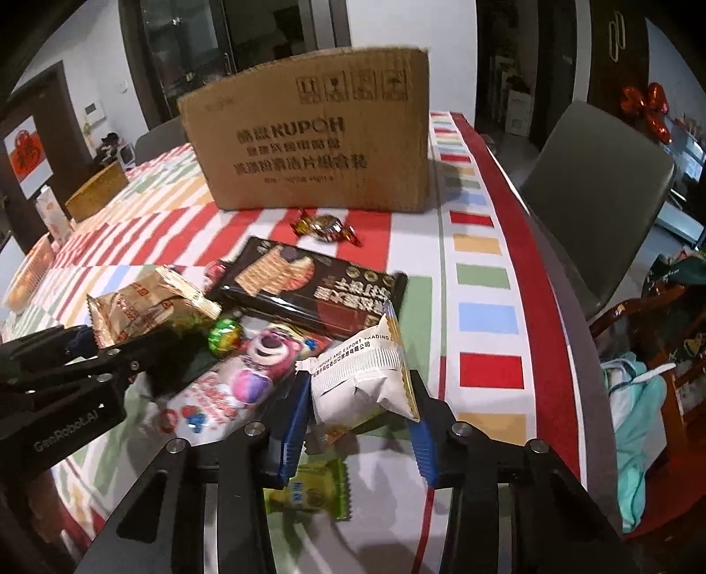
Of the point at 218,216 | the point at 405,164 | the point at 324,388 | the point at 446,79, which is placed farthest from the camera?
the point at 446,79

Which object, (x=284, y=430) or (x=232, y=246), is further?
(x=232, y=246)

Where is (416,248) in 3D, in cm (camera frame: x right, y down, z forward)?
(4.7, -4.4, 20.9)

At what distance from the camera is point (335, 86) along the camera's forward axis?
151mm

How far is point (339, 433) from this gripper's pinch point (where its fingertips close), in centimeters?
3.0

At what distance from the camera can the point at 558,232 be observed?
54.8 cm

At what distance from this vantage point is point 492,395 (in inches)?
5.23

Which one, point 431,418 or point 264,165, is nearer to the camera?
point 431,418

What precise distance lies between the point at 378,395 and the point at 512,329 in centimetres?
11.4

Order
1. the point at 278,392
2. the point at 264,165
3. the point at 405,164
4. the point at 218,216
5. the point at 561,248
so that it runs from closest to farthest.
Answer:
the point at 278,392, the point at 405,164, the point at 264,165, the point at 218,216, the point at 561,248

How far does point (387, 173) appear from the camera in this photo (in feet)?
0.677

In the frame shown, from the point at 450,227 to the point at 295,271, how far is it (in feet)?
0.456

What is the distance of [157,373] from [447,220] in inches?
10.33

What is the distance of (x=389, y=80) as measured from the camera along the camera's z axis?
140mm

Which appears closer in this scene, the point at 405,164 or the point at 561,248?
the point at 405,164

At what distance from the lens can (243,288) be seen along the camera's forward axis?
0.162m

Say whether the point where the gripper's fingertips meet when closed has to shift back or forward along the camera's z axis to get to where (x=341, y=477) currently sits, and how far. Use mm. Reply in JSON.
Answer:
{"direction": "back", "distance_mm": 20}

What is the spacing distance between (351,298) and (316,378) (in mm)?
64

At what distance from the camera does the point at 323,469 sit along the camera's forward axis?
11.1 centimetres

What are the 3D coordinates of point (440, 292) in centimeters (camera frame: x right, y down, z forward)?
(5.7, -0.8, 18.0)

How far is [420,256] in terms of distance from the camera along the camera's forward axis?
7.99 inches

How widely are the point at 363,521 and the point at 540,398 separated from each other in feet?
0.385

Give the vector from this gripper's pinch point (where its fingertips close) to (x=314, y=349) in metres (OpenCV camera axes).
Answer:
(-0.026, -0.010, 0.025)

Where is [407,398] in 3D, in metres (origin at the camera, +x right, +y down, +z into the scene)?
(0.018, 0.033, 0.090)

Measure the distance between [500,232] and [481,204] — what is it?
0.154 ft

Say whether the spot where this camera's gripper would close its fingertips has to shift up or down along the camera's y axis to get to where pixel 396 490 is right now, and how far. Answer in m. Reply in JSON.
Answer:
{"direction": "down", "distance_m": 0.054}

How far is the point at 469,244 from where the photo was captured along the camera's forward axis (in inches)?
8.13
